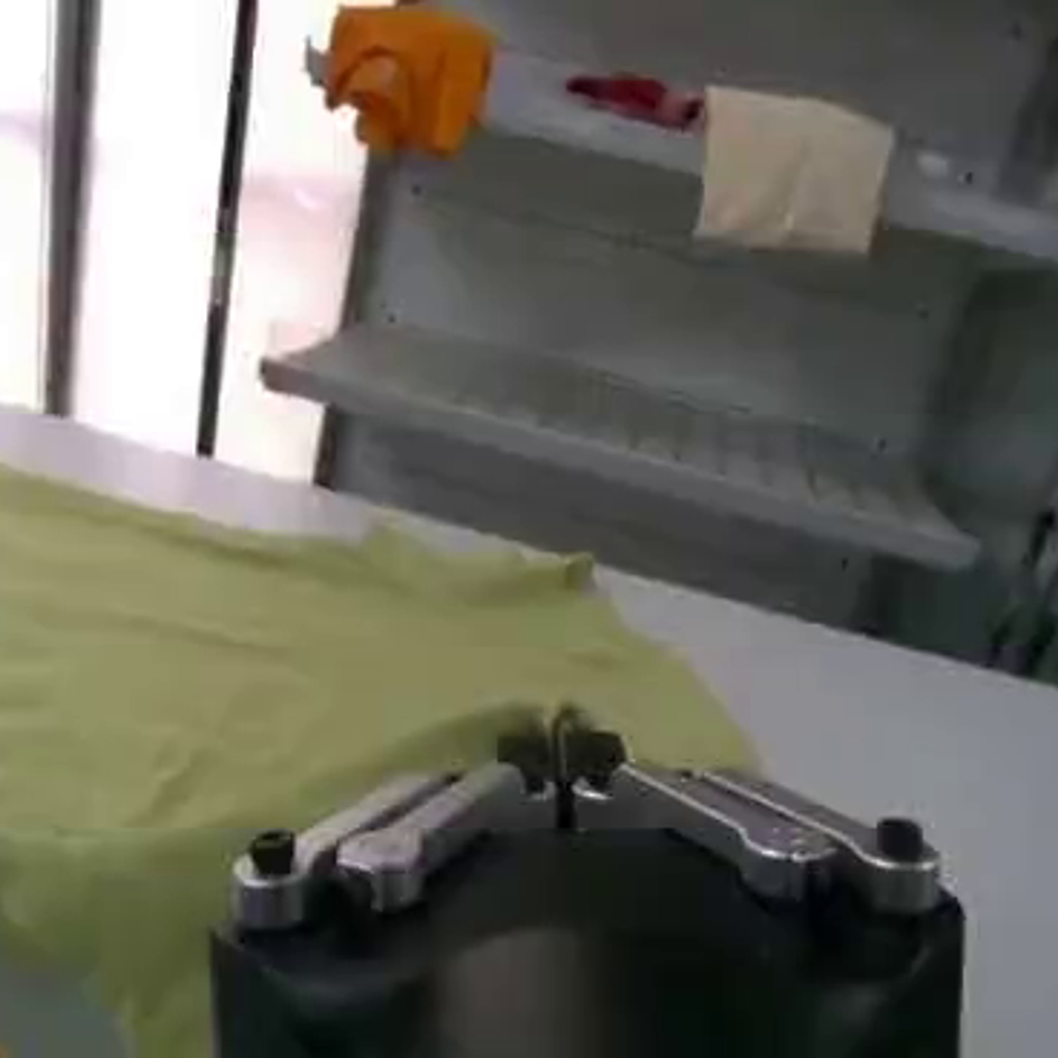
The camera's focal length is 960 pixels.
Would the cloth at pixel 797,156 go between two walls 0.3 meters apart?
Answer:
yes
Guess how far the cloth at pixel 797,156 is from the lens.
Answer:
approx. 1021 millimeters
